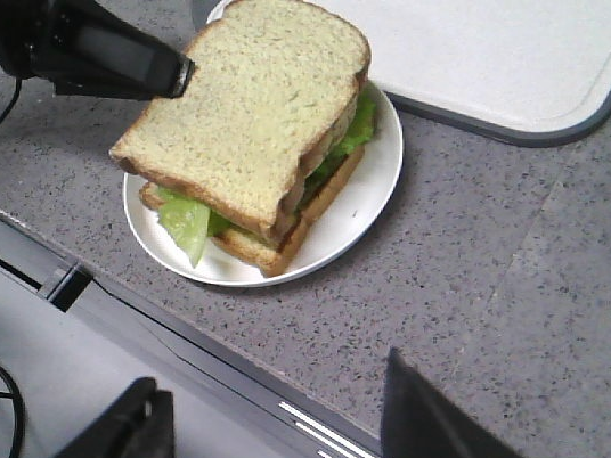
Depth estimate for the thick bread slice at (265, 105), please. That's 0.315 metres.
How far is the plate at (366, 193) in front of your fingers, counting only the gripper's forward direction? About 0.238 metres along the axis.
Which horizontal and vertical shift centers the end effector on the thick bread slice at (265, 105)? Needs 0.004 metres to the left and 0.042 metres up to point at the thick bread slice at (265, 105).
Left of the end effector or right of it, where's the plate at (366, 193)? I'd say right.
